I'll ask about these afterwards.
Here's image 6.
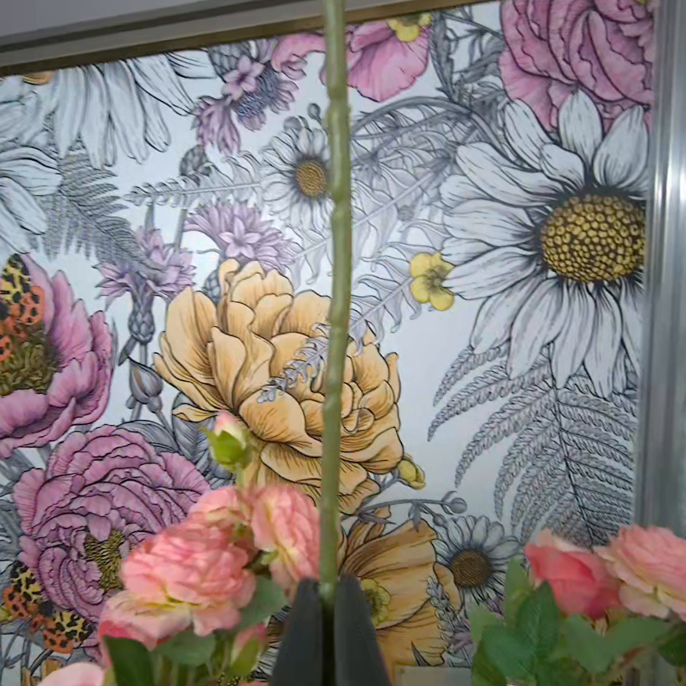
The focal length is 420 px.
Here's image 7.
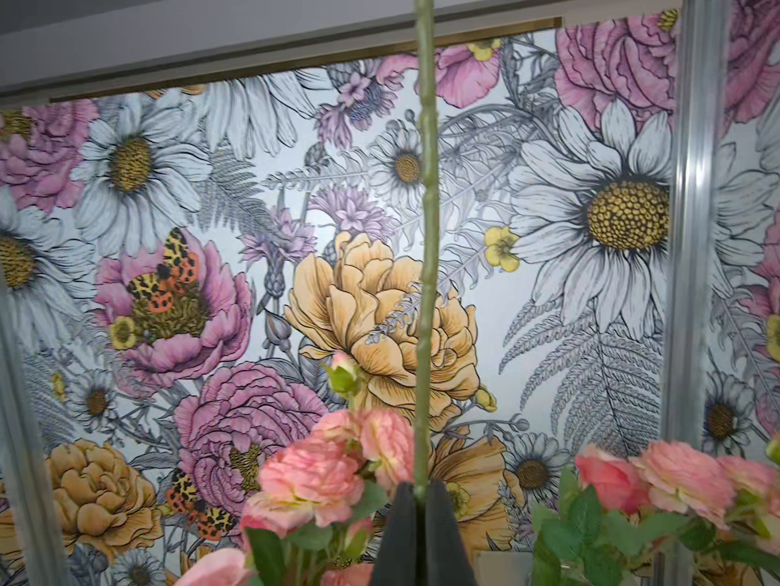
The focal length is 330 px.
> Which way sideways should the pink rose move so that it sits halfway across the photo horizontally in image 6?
left
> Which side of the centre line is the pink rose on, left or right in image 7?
right
